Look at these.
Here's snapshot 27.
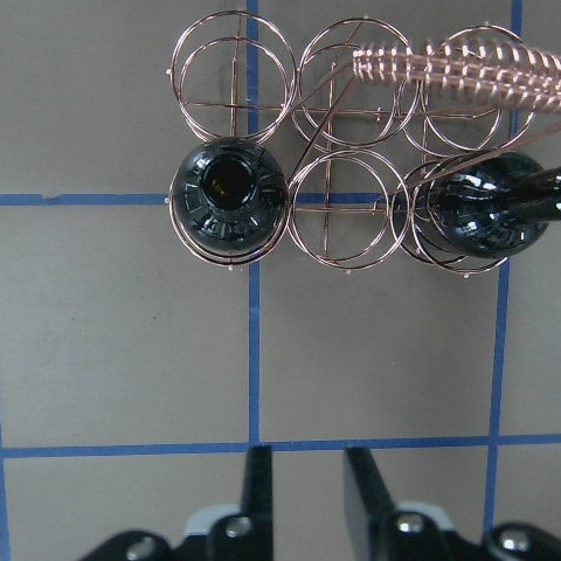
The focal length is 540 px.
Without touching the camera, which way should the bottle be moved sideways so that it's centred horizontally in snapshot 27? Left.
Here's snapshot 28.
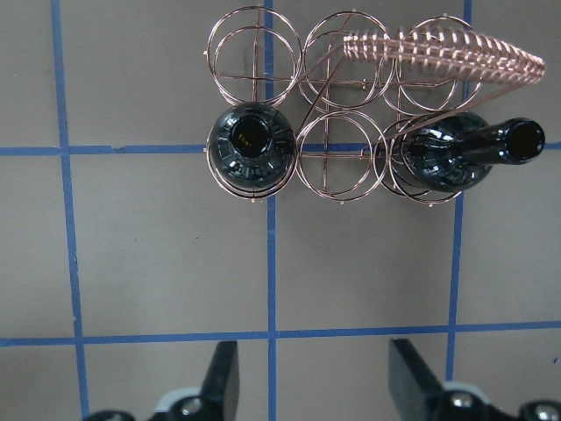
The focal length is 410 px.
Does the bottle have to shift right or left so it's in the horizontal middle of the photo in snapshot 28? Left.
